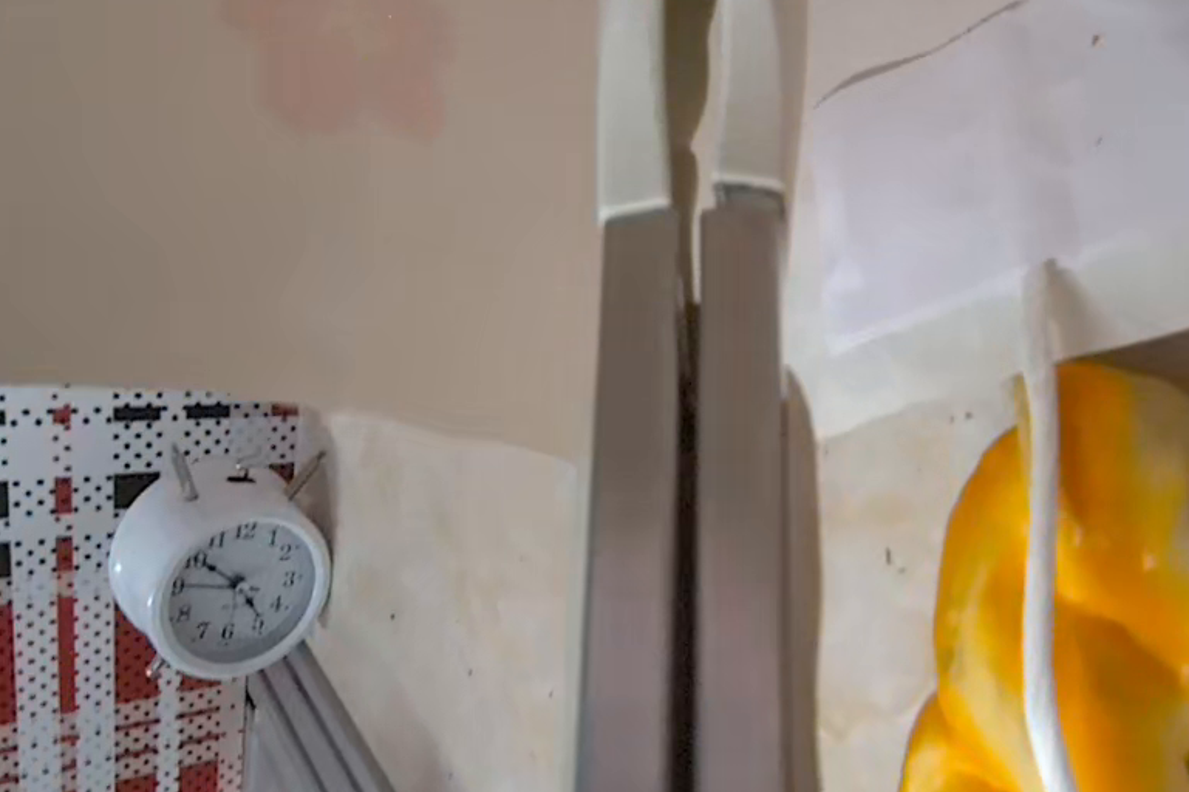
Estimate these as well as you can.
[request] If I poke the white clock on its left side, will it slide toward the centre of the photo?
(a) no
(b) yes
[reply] b
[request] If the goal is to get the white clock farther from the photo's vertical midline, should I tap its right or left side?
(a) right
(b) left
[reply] a
